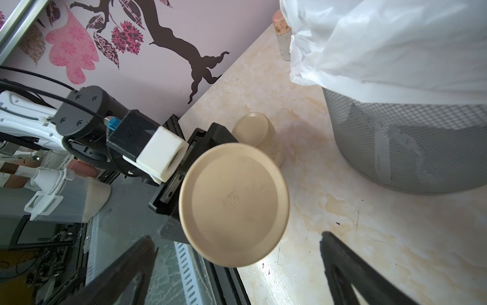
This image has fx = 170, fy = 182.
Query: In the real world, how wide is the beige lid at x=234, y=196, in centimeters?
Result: Roughly 8.0 centimetres.
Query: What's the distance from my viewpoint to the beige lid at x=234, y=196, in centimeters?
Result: Somewhere near 12.7 centimetres.
